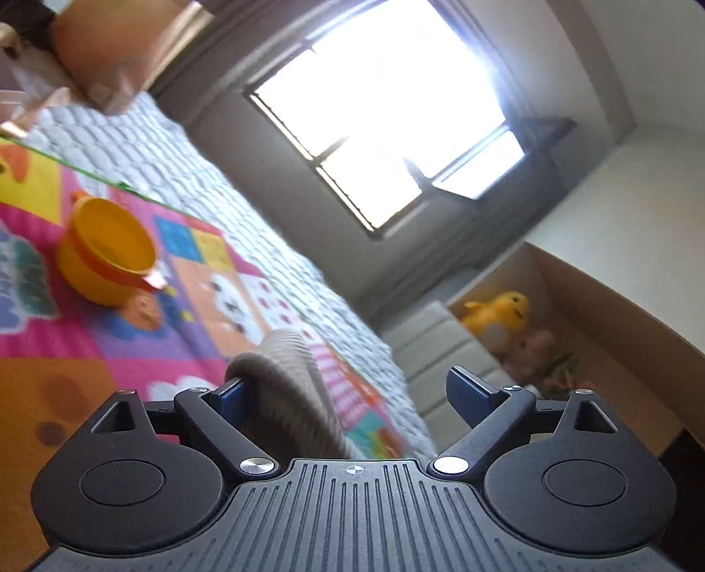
(1) camera to the spot at (153, 370) longer than camera to the spot at (443, 380)? Answer yes or no.
Solution: No
(2) Calculate the distance from the spot at (536, 57) to the spot at (443, 380). Roughly is fine.
Solution: 7ft
(3) is the spot at (484, 56) further away than 9.8ft from cam
Answer yes or no.
Solution: No
(4) Relative to the camera, is the spot at (402, 106) farther off than the spot at (135, 254)? Answer yes or no.
Solution: Yes
(5) What depth does the camera see the spot at (433, 168) at? Roughly is fine.
Solution: 7ft
(6) please estimate depth for the spot at (536, 57)
Roughly is fine.
Solution: 5ft
